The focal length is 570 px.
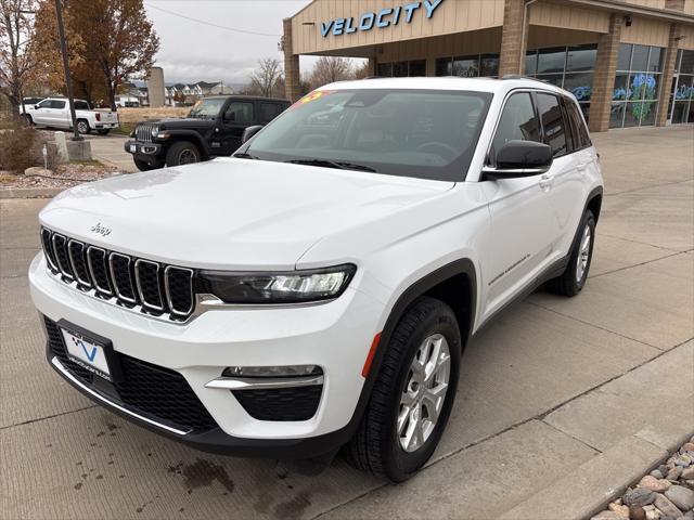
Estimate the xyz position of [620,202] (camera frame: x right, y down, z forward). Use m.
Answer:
(4.85, -1.03, 10.02)

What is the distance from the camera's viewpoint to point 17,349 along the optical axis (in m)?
3.76

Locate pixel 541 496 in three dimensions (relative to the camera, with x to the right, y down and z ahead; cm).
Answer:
(85, 103, 246)

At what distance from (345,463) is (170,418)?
0.96 metres

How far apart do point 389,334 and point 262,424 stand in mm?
572

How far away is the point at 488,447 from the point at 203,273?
1.77 metres

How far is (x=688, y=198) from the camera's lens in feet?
33.7

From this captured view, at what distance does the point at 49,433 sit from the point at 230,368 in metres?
1.53

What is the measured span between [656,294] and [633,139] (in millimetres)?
17833

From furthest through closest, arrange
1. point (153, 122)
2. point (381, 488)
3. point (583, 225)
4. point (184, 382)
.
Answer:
point (153, 122)
point (583, 225)
point (381, 488)
point (184, 382)

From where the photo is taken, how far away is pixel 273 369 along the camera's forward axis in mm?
1944

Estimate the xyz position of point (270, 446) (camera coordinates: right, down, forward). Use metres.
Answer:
(-0.27, 0.66, 1.98)

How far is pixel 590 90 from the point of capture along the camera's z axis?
22625 mm

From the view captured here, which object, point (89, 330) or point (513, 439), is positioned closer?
point (89, 330)

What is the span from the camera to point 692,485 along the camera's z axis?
8.70ft

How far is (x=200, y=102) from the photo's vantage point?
1340 centimetres

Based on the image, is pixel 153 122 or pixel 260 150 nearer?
pixel 260 150

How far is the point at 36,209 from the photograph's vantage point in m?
8.41

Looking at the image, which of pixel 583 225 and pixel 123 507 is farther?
pixel 583 225

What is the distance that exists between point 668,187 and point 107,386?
11.9 m

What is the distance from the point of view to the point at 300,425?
2.01m

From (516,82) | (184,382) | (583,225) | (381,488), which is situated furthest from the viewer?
(583,225)

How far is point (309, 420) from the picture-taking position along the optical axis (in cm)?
202
